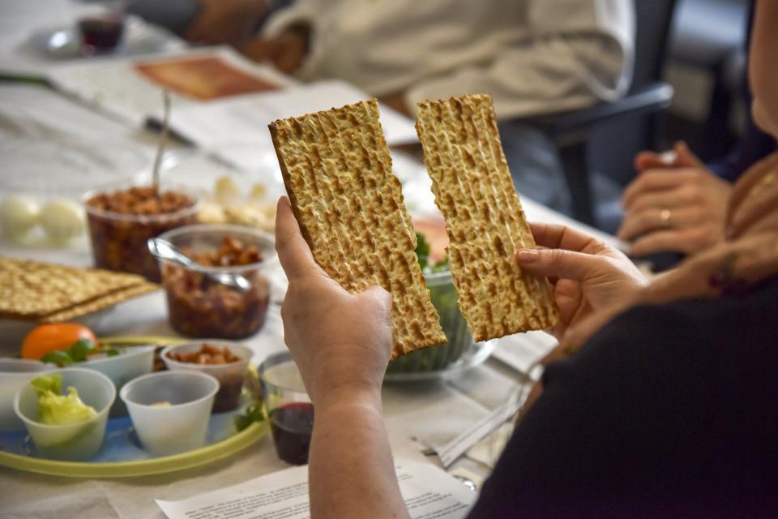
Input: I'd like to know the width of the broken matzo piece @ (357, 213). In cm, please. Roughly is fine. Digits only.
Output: 7
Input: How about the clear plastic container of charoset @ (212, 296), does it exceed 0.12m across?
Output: No
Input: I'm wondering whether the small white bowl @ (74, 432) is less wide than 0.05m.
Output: No
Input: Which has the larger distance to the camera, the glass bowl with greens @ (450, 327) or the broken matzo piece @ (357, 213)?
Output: glass bowl with greens
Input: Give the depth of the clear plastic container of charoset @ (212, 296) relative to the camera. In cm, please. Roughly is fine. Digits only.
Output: 122
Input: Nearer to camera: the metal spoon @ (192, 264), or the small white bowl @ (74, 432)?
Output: small white bowl
